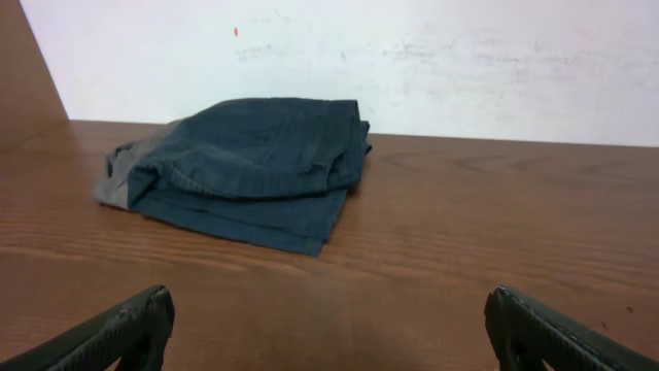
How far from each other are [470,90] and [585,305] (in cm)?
36.8

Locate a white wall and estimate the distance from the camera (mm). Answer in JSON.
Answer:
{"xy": [413, 52], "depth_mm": 526}

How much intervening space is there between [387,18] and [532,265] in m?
0.392

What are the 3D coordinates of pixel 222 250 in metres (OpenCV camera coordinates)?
(-0.112, 0.067, 0.344)

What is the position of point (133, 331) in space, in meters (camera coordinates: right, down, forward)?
(-0.045, 0.033, 0.076)

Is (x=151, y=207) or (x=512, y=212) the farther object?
(x=512, y=212)

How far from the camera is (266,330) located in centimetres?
26.8

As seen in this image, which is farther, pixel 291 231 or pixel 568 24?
pixel 568 24

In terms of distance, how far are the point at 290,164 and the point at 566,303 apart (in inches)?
11.87

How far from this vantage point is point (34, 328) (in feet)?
0.870

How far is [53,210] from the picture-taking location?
0.396 metres

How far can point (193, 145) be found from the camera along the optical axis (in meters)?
0.400

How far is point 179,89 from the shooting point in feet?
1.911

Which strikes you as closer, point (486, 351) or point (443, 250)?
point (486, 351)

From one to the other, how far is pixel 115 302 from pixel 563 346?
32.9cm

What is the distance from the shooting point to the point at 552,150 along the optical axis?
0.559 m

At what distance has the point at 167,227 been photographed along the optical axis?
1.228ft

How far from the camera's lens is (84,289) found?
299 mm
